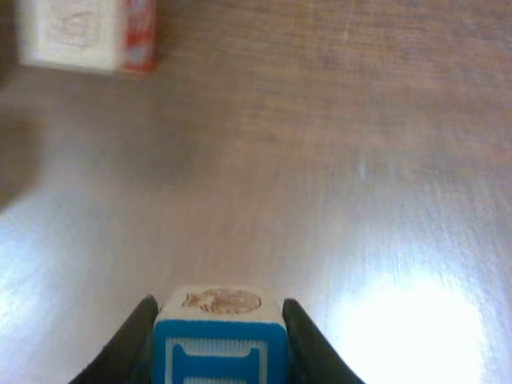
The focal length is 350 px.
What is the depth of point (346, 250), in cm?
15.0
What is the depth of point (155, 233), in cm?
15.9
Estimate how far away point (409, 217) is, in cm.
14.3
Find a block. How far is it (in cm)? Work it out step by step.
Position in the image: (219, 324)
Edge pixels: (154, 334), (286, 334)
Span in pixels = 286 - 154 = 132 px
Actual span ≈ 2.7 cm
Depth = focal length × actual span / span in pixels = 350 × 2.7 / 132 = 7.2 cm
